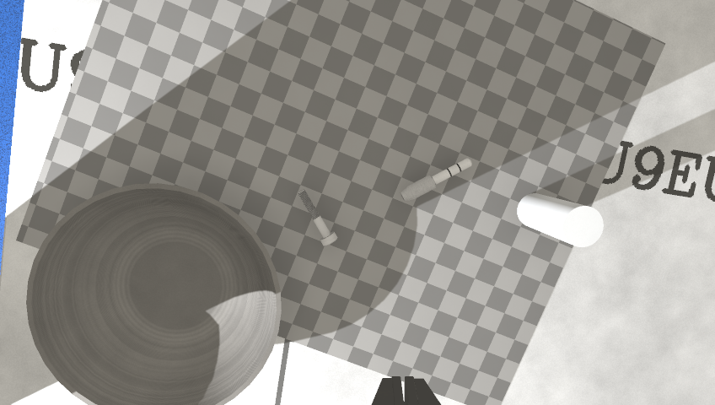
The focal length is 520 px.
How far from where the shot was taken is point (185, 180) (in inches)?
13.92

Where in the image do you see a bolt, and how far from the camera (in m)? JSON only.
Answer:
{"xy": [318, 220], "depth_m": 0.355}

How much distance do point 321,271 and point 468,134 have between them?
0.141 metres

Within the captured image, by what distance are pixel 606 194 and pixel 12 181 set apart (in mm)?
411

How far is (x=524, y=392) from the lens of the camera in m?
0.393

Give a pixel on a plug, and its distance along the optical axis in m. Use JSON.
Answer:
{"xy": [432, 180], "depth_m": 0.357}

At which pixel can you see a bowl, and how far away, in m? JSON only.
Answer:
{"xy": [153, 299], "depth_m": 0.358}

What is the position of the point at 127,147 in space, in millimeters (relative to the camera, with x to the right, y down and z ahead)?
(-153, -37, 348)

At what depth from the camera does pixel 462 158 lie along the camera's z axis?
1.203ft

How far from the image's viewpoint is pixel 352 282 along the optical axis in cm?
37.1

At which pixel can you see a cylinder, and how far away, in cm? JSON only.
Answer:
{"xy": [561, 219], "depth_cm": 30.7}

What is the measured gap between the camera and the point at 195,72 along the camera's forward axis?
13.60 inches

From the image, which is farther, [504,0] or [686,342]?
[686,342]

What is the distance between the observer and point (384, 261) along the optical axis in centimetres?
37.1

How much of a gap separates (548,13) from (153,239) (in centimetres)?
31.1

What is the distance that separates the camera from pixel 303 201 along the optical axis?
1.169 feet

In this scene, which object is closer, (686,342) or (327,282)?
(327,282)

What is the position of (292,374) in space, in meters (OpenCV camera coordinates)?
(-0.047, 0.124, 0.377)

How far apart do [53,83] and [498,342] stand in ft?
1.167

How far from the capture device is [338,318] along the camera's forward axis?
1.226 ft

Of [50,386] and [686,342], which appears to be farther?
[686,342]
